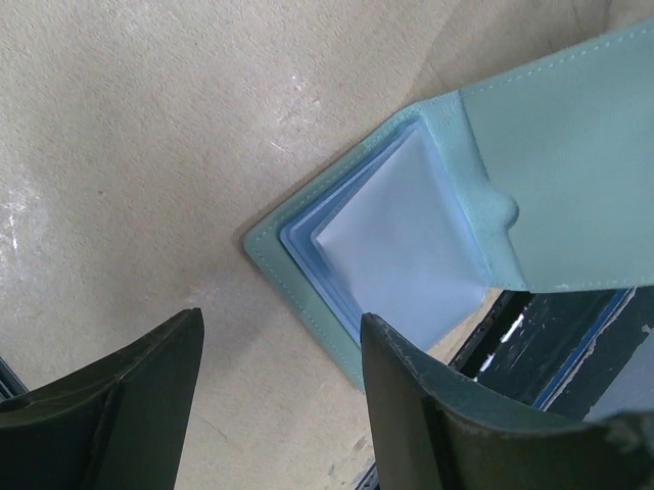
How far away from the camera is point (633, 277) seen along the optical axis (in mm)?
174

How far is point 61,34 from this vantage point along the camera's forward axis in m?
0.117

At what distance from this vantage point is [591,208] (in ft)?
0.539

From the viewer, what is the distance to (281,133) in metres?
0.153

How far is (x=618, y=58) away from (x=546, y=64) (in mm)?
19

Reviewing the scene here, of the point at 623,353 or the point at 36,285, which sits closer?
the point at 36,285

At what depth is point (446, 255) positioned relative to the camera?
193 millimetres

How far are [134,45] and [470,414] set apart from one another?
0.424 ft

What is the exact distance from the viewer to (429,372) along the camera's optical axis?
9.3cm

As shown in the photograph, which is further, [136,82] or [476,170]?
[476,170]

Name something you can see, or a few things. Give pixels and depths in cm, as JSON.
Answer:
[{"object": "card holder", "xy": [477, 214], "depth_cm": 18.6}]

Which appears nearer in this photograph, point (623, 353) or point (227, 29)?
point (227, 29)

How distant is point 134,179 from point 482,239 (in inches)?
5.61

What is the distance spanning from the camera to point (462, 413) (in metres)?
0.068

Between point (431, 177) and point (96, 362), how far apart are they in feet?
0.440

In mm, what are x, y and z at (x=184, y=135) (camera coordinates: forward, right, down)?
(140, -46, -36)

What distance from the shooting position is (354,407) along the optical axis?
0.216 metres

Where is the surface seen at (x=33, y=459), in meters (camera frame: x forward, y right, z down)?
(0.051, -0.036, 0.026)
